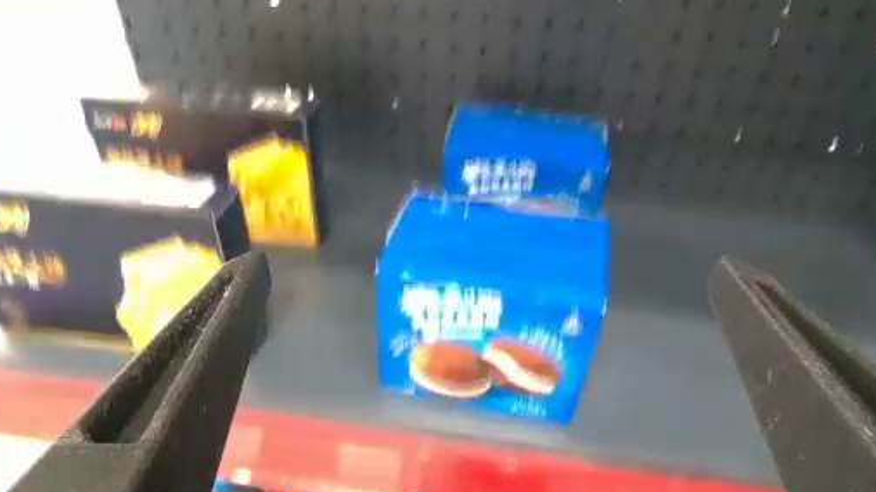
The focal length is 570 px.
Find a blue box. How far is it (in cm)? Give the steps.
Position in the image: (492, 272)
Opposite edges: (378, 293), (601, 322)
Apparent size = √((601 − 378)² + (322 − 293)²) = 225 px
Physical size ≈ 10.8 cm
Distance = focal length × physical size ÷ apparent size = 570 × 10.8 ÷ 225 = 27.4 cm
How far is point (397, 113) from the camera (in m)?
0.484
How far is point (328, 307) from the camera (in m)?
0.375
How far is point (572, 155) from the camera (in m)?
0.378
